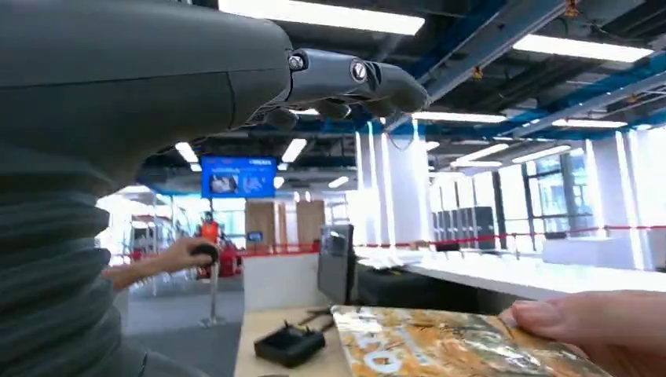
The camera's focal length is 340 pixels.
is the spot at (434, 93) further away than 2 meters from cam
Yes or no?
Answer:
yes
